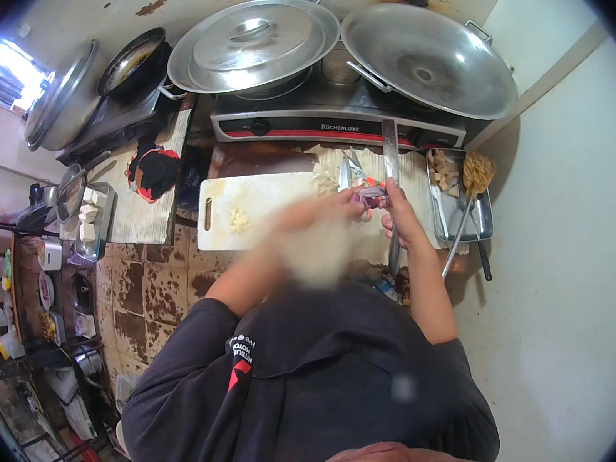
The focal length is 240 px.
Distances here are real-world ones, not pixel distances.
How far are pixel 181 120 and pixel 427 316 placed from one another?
0.803 m

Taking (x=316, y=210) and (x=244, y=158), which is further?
(x=244, y=158)

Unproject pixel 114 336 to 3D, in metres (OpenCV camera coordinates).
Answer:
(-1.737, 0.919, 1.436)

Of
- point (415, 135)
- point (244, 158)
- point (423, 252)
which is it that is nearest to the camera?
point (423, 252)

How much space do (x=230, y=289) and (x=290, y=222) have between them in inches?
5.50

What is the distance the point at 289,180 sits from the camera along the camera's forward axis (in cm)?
60.2

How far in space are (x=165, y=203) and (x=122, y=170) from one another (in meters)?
0.267

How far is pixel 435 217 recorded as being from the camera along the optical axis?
0.563 m

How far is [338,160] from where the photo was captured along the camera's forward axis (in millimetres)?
608

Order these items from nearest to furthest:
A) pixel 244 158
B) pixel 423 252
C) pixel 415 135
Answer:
1. pixel 423 252
2. pixel 415 135
3. pixel 244 158

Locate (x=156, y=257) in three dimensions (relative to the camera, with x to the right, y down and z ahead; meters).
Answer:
(-1.080, 0.178, 1.430)

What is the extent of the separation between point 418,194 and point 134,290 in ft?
6.345

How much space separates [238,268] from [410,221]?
0.927ft

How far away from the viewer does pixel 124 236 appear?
56.9cm

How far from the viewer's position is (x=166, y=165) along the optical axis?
565mm

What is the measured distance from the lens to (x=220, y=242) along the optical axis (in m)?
0.599

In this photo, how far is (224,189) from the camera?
613 millimetres

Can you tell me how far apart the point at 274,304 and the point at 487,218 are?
62.6cm

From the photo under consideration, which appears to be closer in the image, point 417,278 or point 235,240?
point 417,278

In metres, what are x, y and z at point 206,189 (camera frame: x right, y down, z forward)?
(-0.283, -0.117, 0.615)

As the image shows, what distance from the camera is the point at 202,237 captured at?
60.2 cm

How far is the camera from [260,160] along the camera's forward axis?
0.627m
